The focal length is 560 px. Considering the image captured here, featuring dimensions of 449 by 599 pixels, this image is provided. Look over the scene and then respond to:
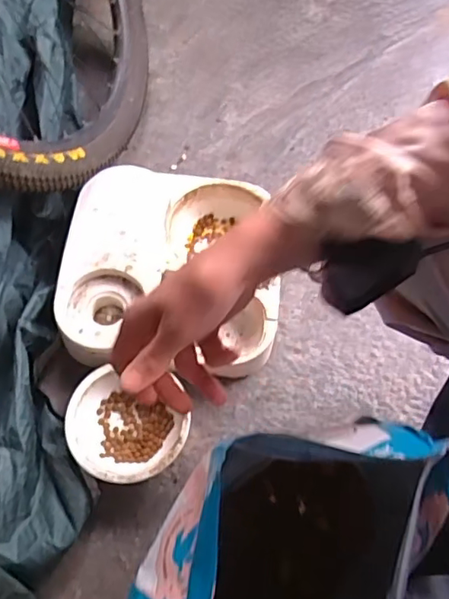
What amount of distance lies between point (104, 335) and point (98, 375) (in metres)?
0.048

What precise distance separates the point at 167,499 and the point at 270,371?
0.192 m

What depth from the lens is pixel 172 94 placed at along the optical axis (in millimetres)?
902

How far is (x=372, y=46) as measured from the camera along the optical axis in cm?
97.0

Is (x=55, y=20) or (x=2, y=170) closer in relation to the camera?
(x=2, y=170)

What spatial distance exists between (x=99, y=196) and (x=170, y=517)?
1.573 ft

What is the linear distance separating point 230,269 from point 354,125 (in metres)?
0.629

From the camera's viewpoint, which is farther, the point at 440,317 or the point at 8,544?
the point at 8,544

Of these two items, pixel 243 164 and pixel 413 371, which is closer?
pixel 413 371

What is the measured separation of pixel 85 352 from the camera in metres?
0.652

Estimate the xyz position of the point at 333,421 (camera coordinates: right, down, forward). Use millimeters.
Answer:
(130, 145, 672)

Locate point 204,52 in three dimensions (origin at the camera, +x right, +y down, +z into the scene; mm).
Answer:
(-34, -414, 944)

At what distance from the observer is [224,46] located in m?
0.947

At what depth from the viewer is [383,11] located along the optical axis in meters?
1.020

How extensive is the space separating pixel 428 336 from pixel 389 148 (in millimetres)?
185

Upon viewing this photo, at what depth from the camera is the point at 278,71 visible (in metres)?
0.932

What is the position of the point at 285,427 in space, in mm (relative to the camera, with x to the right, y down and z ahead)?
(72, 152, 670)

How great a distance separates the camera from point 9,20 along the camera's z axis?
708 mm

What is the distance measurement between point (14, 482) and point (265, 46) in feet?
2.550

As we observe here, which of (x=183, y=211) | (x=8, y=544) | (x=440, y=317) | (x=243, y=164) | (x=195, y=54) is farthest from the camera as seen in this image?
(x=195, y=54)

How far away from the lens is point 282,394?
0.683m

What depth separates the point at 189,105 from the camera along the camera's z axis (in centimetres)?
89.2

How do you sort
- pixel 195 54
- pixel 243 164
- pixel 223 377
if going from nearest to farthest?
pixel 223 377, pixel 243 164, pixel 195 54
